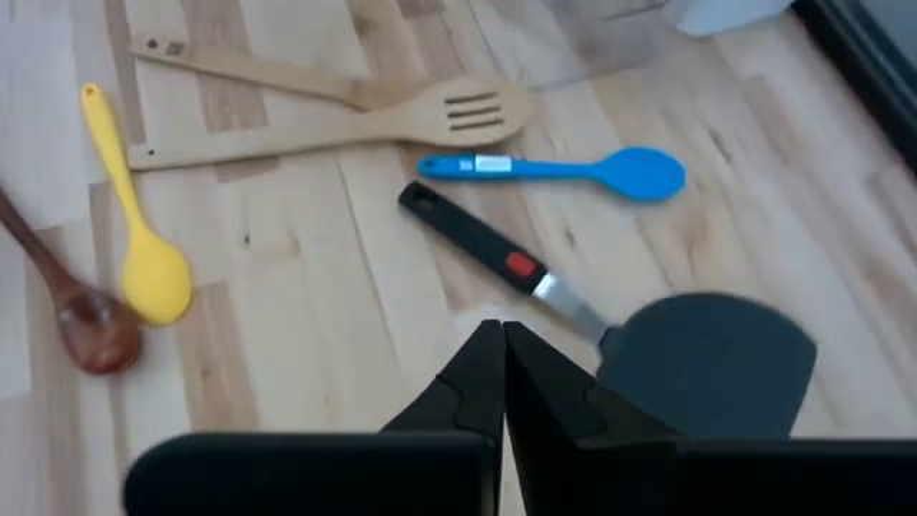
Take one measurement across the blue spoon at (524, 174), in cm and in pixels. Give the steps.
Real size ≈ 19.9 cm
Endpoints: (423, 174), (684, 174)
Apparent size = 684 - 423 = 261 px
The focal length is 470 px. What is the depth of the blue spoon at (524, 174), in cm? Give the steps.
Depth = focal length * real size / apparent size = 470 * 19.9 / 261 = 35.8 cm
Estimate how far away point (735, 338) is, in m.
0.28
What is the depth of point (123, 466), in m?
0.28
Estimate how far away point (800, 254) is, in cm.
35.4
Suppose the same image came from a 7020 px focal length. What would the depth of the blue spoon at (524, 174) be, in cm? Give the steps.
Depth = focal length * real size / apparent size = 7020 * 19.9 / 261 = 535.2 cm
